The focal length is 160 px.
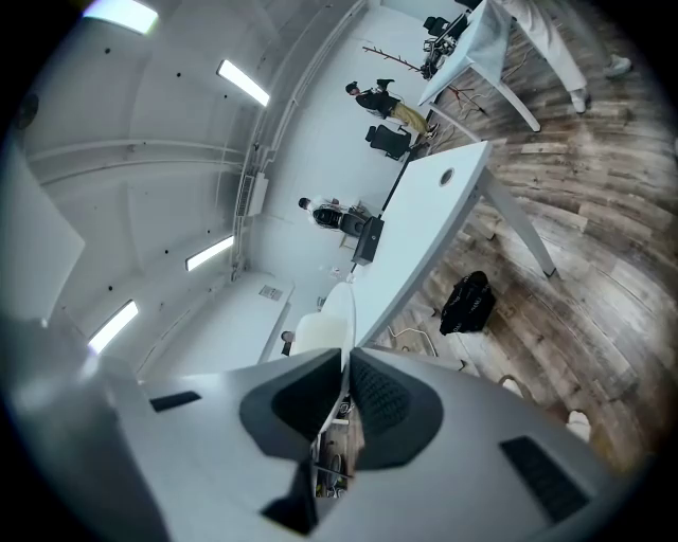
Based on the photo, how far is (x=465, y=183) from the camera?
0.296 m

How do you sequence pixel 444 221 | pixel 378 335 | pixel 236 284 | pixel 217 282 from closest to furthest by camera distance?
pixel 444 221 → pixel 378 335 → pixel 217 282 → pixel 236 284

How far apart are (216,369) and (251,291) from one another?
1.971 metres

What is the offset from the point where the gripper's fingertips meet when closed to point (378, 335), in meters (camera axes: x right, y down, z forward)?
(0.136, 0.189, 0.460)

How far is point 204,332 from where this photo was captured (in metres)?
2.352

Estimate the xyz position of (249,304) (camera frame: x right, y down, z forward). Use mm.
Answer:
(-2150, 779, 3305)

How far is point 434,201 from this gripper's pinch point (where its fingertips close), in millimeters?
478

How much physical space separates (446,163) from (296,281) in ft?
14.289

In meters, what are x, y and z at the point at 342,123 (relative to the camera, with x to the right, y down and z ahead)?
(-0.029, -2.982, 2.588)

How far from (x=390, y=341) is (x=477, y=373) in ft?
3.253

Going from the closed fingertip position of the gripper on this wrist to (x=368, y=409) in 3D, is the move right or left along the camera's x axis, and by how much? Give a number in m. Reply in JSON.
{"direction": "right", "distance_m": 0.021}

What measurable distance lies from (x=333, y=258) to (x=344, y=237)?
1.140 metres

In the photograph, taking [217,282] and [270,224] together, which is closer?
[217,282]

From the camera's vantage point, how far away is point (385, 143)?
2551 millimetres

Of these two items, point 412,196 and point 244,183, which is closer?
point 412,196

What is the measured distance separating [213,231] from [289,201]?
1779 mm

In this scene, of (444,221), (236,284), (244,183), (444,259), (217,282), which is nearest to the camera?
(444,221)

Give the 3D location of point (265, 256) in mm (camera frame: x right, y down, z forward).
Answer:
(-2138, -365, 4100)

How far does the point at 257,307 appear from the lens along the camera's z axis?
3.340 metres

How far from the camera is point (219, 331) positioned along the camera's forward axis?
8.270 feet

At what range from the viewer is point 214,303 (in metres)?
2.908

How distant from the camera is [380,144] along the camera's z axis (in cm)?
259.6

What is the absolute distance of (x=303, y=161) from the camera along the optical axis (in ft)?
9.830

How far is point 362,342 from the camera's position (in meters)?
0.565

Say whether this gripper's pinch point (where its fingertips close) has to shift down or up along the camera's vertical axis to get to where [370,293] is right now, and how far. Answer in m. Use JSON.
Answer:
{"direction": "down", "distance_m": 0.044}

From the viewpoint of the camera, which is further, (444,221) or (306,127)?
(306,127)

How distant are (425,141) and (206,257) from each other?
427.0cm
